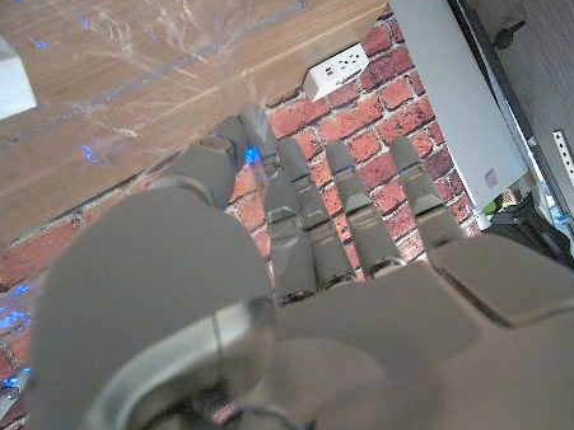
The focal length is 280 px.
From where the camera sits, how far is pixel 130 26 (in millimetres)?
282

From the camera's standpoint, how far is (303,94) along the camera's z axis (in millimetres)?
686

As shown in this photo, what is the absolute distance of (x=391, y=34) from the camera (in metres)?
0.732

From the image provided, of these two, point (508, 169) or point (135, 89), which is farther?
point (508, 169)

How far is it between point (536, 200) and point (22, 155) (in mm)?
2212

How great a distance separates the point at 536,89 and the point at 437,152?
115.4cm

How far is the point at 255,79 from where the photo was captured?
0.521 m

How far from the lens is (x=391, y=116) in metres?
0.724

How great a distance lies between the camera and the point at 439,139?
0.752 m

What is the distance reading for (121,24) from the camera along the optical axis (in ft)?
0.907

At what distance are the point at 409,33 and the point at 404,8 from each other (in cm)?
12.9

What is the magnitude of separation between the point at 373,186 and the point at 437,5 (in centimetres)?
143.0

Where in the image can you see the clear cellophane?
(163, 33)

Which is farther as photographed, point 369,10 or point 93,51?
point 369,10

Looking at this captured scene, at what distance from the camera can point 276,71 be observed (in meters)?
0.537

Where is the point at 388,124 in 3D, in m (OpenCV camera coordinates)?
(0.267, -0.217, 0.721)

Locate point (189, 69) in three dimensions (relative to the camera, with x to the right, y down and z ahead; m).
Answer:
(-0.127, -0.177, 0.389)

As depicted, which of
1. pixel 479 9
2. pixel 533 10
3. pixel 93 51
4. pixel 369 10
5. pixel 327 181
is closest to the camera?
pixel 93 51
